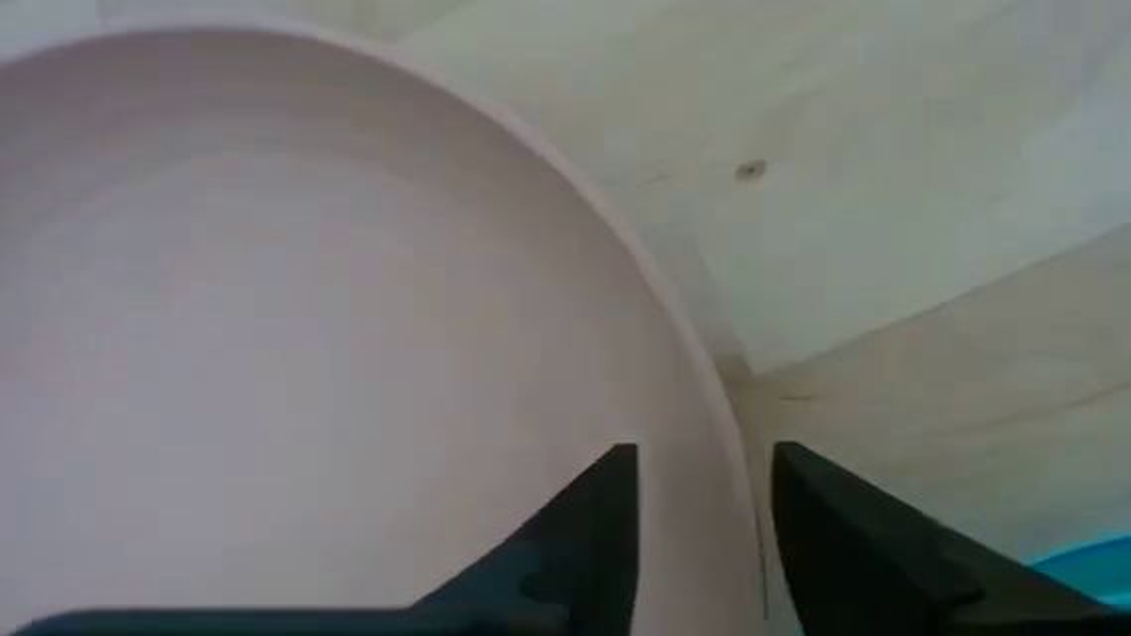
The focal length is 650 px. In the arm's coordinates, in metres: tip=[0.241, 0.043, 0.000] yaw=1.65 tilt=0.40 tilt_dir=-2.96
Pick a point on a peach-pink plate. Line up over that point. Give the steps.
Peach-pink plate: at (299, 358)
Where the gripper would land: (699, 471)
Gap right in the picture ≈ -0.083 m
Gap up in the picture ≈ 0.022 m
Picture right, in the arm's axes = (cos(yaw), sin(yaw)) = (cos(1.65), sin(1.65)) = (-0.079, 0.997)
Picture up, in the arm's axes = (-sin(yaw), cos(yaw)) = (-0.997, -0.079)
Move = gap right × picture right + gap up × picture up = -0.083 × (-0.079, 0.997) + 0.022 × (-0.997, -0.079) = (-0.015, -0.084) m
New position = tip + move = (0.241, 0.043) + (-0.015, -0.084) = (0.226, -0.041) m
Distance to move = √((-0.015)² + (-0.084)²) = 0.085 m
Already lined up (within 0.02 m)? 0.085 ≥ 0.02, so no
